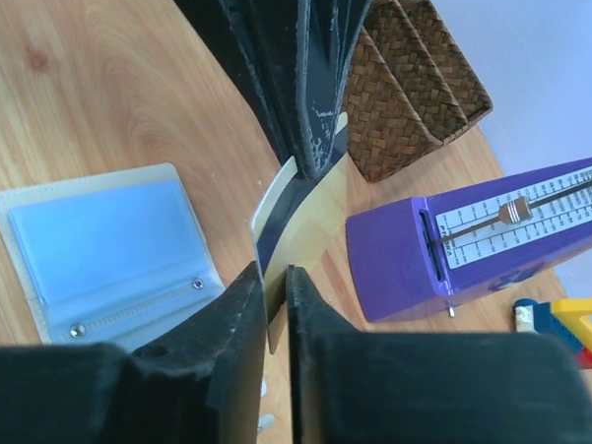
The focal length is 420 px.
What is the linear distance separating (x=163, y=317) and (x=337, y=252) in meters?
0.163

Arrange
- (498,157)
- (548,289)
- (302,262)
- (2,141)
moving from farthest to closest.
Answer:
(498,157) > (548,289) > (2,141) > (302,262)

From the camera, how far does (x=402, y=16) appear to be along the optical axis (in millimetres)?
420

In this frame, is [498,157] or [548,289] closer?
[548,289]

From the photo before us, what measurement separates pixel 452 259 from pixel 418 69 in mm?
221

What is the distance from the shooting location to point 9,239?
0.666 ft

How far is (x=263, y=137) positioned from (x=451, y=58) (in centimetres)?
28.5

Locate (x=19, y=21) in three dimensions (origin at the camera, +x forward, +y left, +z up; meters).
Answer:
(0.251, 0.167, 0.121)

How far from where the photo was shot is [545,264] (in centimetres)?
29.7

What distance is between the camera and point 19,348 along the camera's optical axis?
0.034m

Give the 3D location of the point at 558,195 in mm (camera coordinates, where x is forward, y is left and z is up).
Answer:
(267, -166, 17)

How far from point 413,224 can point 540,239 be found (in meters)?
0.085

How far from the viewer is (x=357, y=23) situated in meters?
0.140

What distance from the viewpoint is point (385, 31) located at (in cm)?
43.6

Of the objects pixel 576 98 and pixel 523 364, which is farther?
pixel 576 98

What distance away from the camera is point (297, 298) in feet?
0.344

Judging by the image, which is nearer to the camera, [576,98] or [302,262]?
[302,262]

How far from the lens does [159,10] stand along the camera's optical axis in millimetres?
326

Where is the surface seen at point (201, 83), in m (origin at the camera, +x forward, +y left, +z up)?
(0.326, 0.073, 0.108)

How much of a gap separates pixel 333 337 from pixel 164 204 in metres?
0.239

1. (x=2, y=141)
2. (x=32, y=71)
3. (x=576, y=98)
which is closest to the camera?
(x=2, y=141)

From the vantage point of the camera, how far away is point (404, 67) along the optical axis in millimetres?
441

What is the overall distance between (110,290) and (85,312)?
0.017m
